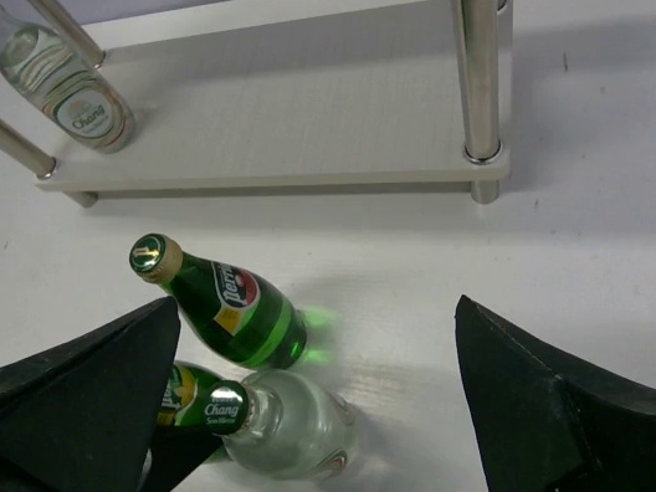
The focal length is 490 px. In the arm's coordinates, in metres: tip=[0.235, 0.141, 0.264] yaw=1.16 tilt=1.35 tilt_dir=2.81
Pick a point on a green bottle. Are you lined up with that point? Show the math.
Green bottle: at (245, 321)
Going straight down, the gripper lands at: (438, 421)
Error right in the picture ≈ -0.112 m
Error up in the picture ≈ 0.057 m
Picture right, in the arm's axes = (cos(yaw), sin(yaw)) = (cos(1.16), sin(1.16)) = (0.399, 0.917)
Picture up, in the arm's axes = (-sin(yaw), cos(yaw)) = (-0.917, 0.399)
Move = error right × picture right + error up × picture up = -0.112 × (0.399, 0.917) + 0.057 × (-0.917, 0.399) = (-0.097, -0.080) m
Goal = tip + move = (0.235, 0.141) + (-0.097, -0.080) = (0.138, 0.061) m
Distance to move = √((-0.097)² + (-0.080)²) = 0.126 m
Lined up (within 0.02 m)? 0.126 ≥ 0.02, so no
